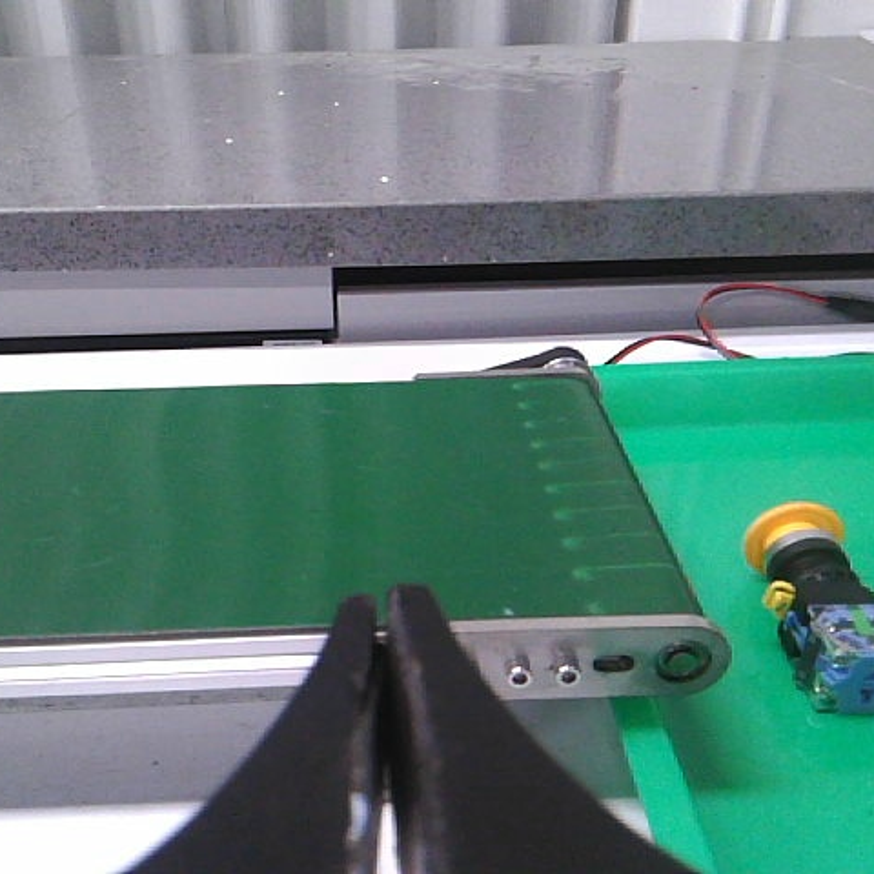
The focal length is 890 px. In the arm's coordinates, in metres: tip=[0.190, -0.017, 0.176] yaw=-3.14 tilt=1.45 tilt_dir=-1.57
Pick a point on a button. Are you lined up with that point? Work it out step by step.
Button: pixel (829, 610)
Going straight down, the gripper lands: below the image
Offset right in the image ≈ 0.144 m
Offset up in the image ≈ 0.152 m
Image right, in the arm's axes = (cos(yaw), sin(yaw)) = (cos(-3.14), sin(-3.14)) = (-1.000, -0.002)
Image up, in the arm's axes = (-sin(yaw), cos(yaw)) = (0.002, -1.000)
Move = offset right * image right + offset up * image up = 0.144 * (-1.000, -0.002) + 0.152 * (0.002, -1.000) = (-0.144, -0.152) m
Target = tip + move = (0.190, -0.017) + (-0.144, -0.152) = (0.046, -0.169) m
Distance to move = sqrt((-0.144)^2 + (-0.152)^2) = 0.209 m
Lined up (within 0.02 m)? 0.209 >= 0.02, so no
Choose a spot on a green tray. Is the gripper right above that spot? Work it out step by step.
Green tray: pixel (820, 419)
Going straight down, the gripper lands: below the image
Offset right in the image ≈ 0.219 m
Offset up in the image ≈ 0.324 m
Image right, in the arm's axes = (cos(yaw), sin(yaw)) = (cos(-3.14), sin(-3.14)) = (-1.000, -0.002)
Image up, in the arm's axes = (-sin(yaw), cos(yaw)) = (0.002, -1.000)
Move = offset right * image right + offset up * image up = 0.219 * (-1.000, -0.002) + 0.324 * (0.002, -1.000) = (-0.218, -0.324) m
Target = tip + move = (0.190, -0.017) + (-0.218, -0.324) = (-0.028, -0.341) m
Distance to move = sqrt((-0.218)^2 + (-0.324)^2) = 0.391 m
Lined up (within 0.02 m)? 0.391 >= 0.02, so no
